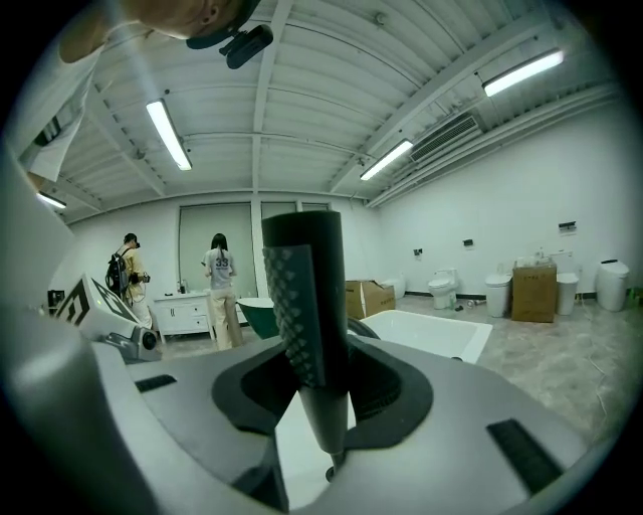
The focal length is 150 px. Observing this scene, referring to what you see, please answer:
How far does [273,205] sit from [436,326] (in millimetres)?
3521

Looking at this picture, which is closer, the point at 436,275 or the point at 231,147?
the point at 231,147

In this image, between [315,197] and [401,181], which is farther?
[315,197]

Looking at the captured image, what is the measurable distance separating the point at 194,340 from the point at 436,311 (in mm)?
4031

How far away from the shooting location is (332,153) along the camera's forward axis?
238.1cm

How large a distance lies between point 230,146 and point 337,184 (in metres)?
2.175

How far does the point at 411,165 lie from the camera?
8.469 ft

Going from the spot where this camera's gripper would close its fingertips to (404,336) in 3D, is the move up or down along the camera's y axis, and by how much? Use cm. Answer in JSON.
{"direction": "down", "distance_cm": 49.1}

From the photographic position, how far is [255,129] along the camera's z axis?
56.50 inches

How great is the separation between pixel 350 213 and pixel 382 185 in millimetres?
1153

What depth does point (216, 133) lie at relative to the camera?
132.6 cm

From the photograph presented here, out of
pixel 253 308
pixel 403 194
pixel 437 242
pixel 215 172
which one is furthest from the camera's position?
pixel 403 194

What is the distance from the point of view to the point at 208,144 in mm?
1595

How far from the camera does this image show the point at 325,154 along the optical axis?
2.388 m

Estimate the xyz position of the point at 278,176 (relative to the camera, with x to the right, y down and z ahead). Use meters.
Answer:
(-0.909, -1.672, 2.826)

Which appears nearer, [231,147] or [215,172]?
[231,147]

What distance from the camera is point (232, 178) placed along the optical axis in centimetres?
256.8

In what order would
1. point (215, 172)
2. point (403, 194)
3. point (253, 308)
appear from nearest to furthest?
point (253, 308)
point (215, 172)
point (403, 194)

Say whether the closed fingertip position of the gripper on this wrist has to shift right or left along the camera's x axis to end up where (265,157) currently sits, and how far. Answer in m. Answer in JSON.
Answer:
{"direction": "left", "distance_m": 0.973}

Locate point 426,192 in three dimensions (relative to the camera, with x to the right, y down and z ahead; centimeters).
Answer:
(229.9, -145.5, 283.6)

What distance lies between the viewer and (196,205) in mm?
2576

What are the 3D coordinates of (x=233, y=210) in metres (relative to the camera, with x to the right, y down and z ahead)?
(-1.937, -1.024, 2.925)

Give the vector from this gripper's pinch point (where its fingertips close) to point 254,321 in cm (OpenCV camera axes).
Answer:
(-80.2, 69.6, 152.1)

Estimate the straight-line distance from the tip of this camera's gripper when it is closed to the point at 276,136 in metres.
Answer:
2.312

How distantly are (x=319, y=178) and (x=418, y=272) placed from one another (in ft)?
10.373

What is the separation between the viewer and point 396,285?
335.8cm

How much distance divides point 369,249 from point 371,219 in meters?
0.905
